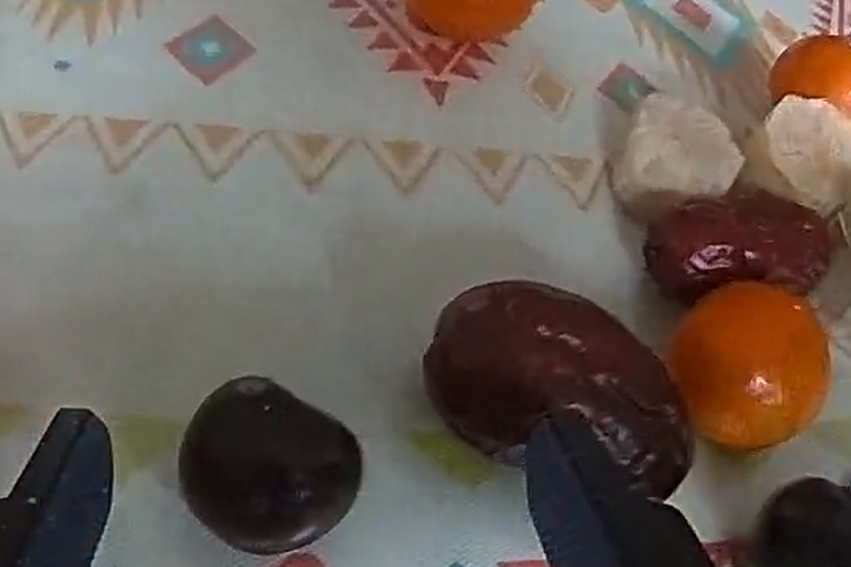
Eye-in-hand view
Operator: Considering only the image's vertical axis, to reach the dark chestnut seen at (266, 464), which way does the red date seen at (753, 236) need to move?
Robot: down
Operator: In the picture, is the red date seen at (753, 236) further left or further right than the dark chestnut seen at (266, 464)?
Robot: right
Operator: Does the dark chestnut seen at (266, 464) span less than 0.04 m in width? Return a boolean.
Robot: true
